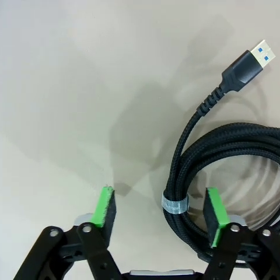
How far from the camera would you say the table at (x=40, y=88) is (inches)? 5.7 in
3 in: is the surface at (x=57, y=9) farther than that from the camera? yes
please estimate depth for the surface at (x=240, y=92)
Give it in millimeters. 130 mm
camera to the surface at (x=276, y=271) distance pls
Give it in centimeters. 6.3 cm
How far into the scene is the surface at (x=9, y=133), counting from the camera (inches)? 6.3 in
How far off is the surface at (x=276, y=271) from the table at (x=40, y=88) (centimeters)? 18.3 cm
